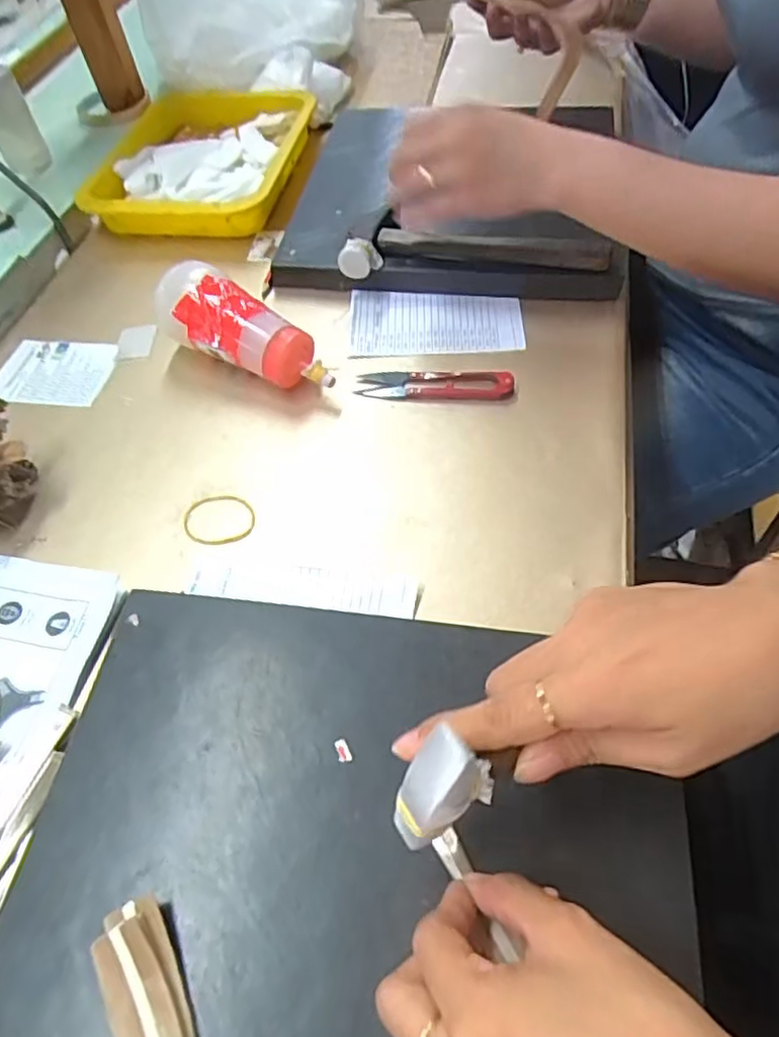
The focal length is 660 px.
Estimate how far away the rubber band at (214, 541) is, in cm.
44.8
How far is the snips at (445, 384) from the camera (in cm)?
50.7
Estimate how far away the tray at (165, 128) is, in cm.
70.7
